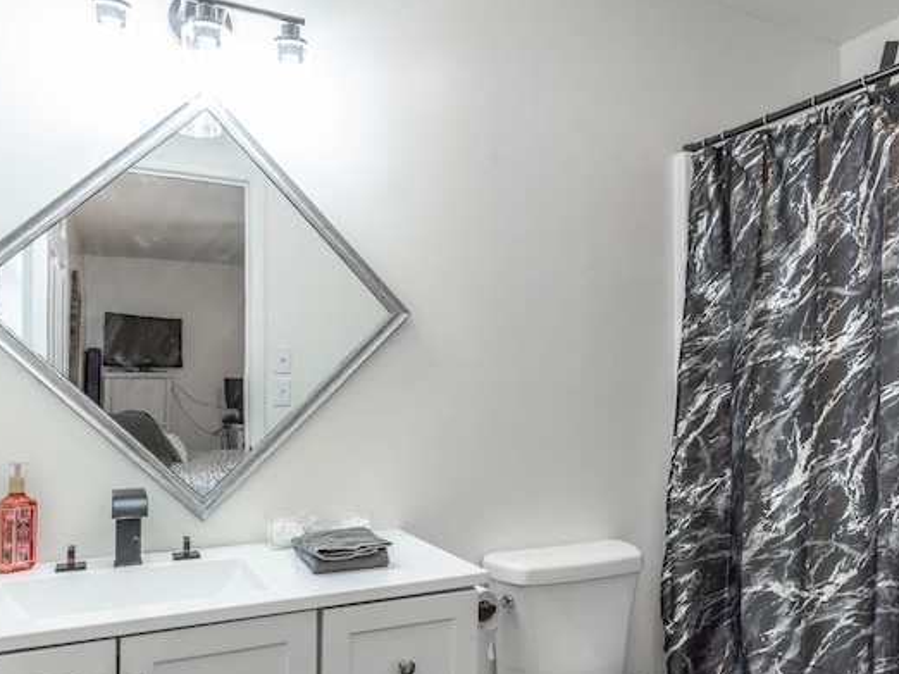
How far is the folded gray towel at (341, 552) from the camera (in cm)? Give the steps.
Edges: (296, 555), (391, 544)
Actual size ≈ 19.1 cm
Size in the image = √((391 − 296)² + (555 − 544)²) = 96 px
Focal length ≈ 740 px
Distance from the camera = focal length × actual size / size in the image = 740 × 19.1 / 96 = 147.2 cm
